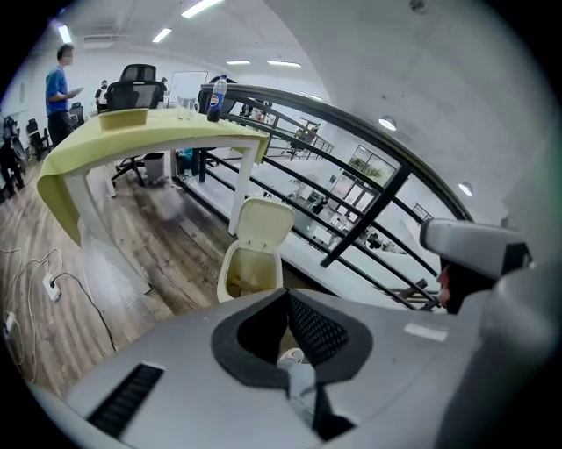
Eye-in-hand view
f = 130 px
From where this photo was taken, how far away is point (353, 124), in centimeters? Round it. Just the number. 49
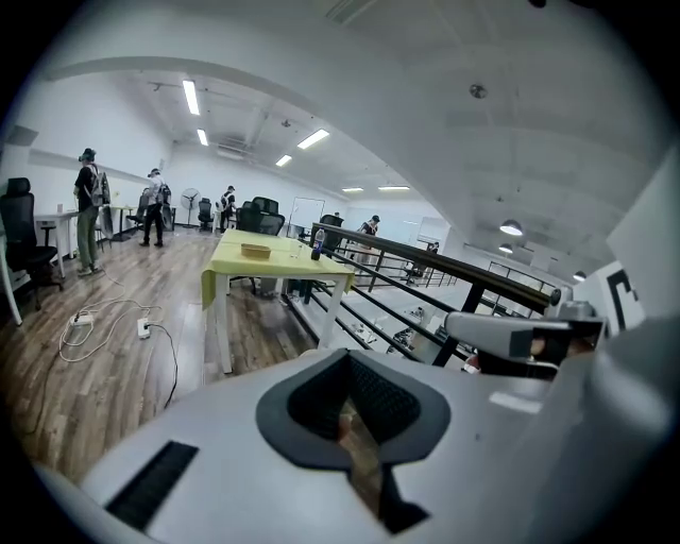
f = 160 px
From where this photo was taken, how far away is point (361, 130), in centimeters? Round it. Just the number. 147
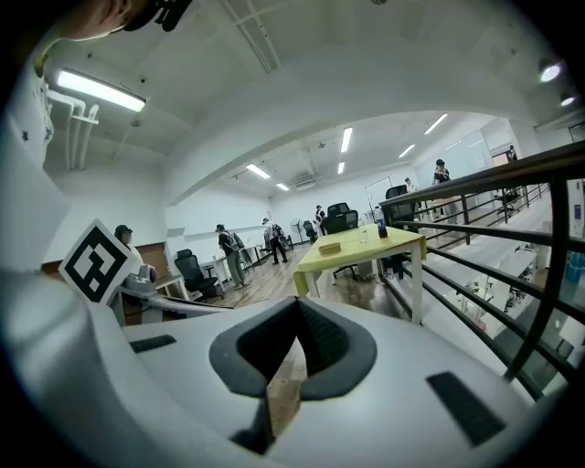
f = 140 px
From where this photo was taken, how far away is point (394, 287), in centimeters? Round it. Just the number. 125
